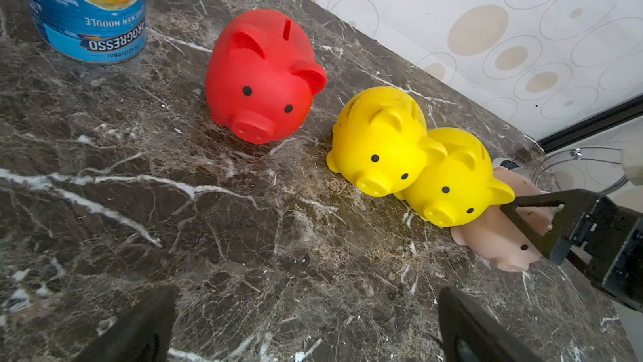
Does the red pig appear on the left or right relative to the tool tip? Answer in JSON.
=> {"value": "left"}
Estimate how much forward motion is left before the fingertips draw level with the red pig. In inches, please. Answer in JSON.
=> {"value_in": 5.8}
